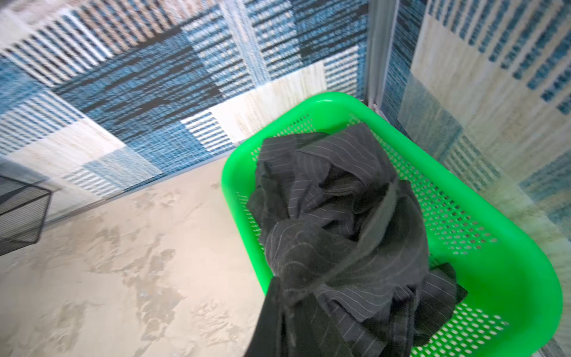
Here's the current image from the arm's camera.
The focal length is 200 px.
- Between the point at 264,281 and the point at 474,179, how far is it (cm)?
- Roughly 31.4 centimetres in a straight line.
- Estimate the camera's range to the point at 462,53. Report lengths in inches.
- About 9.2 inches.
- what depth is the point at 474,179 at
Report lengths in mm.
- It's 278 millimetres away.
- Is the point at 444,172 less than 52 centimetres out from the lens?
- yes
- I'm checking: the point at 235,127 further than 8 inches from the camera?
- yes
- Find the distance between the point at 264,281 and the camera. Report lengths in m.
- About 0.250 metres from the camera.
